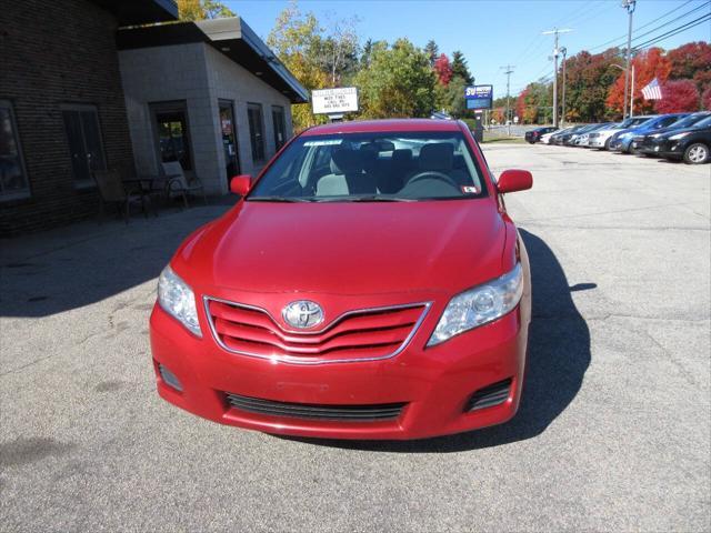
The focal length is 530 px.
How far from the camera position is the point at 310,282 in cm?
236

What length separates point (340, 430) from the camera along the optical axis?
231 centimetres

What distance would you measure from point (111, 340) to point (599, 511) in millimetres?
3641

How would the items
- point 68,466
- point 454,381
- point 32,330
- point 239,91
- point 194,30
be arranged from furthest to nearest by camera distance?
point 239,91, point 194,30, point 32,330, point 68,466, point 454,381

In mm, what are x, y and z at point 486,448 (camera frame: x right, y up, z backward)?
(660, -919, -2688)

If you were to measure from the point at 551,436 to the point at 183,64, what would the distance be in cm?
1277

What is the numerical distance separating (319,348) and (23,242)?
8.29m

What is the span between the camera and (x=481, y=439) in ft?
9.03

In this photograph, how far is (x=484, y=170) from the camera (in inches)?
144

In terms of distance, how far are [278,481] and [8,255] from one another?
7.04m

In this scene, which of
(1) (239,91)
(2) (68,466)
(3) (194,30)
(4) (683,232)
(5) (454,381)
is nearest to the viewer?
(5) (454,381)

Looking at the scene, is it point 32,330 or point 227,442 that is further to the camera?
point 32,330

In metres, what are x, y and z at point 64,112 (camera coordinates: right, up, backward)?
(-5.85, 3.10, -10.70)

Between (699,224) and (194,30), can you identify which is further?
(194,30)

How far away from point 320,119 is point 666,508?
1437 inches

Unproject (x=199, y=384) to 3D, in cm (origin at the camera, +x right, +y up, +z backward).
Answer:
(-71, -54, -242)

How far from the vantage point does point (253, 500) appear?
93.4 inches

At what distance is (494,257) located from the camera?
2545 millimetres

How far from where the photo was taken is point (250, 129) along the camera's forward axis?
57.5 ft

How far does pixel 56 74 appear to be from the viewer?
10.3 metres

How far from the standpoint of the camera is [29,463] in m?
2.68

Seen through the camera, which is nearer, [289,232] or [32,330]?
[289,232]

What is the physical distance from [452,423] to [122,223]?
9415mm
